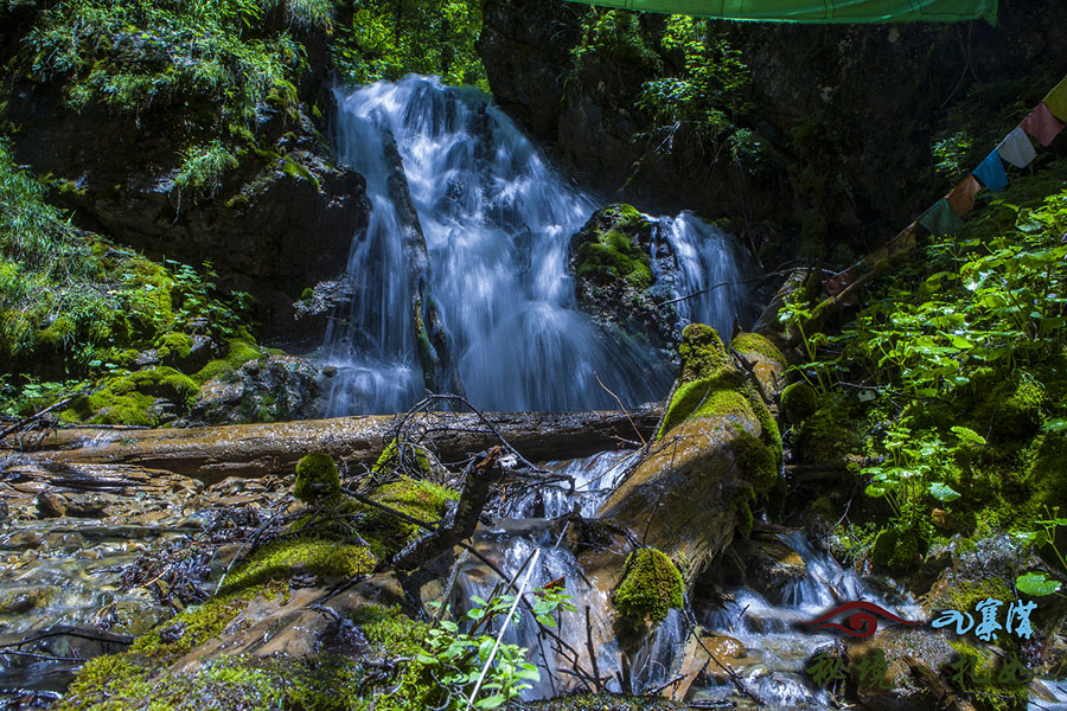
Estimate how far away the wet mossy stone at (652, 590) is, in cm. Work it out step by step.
Opposite edges: (648, 547), (649, 622)
Real size ≈ 29.8 cm
Apparent size = √((649 - 648)² + (622 - 547)²) = 75 px
Focal length ≈ 550 px
Distance from the camera = focal length · real size / apparent size = 550 · 29.8 / 75 = 218.5 cm
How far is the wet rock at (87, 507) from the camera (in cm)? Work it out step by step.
Opposite edges: (66, 505), (108, 506)
Real size ≈ 29.8 cm
Apparent size = √((108 - 66)² + (506 - 505)²) = 42 px
Distance from the camera = focal length · real size / apparent size = 550 · 29.8 / 42 = 390.2 cm
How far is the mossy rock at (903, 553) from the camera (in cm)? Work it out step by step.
Opposite edges: (873, 546), (927, 546)
Real size ≈ 32.0 cm
Apparent size = 927 - 873 = 54 px
Distance from the camera = focal length · real size / apparent size = 550 · 32.0 / 54 = 325.9 cm
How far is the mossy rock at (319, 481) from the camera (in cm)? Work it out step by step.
Opposite edges: (317, 452), (317, 504)
Real size ≈ 21.9 cm
Apparent size = 504 - 452 = 52 px
Distance from the camera = focal length · real size / apparent size = 550 · 21.9 / 52 = 231.6 cm
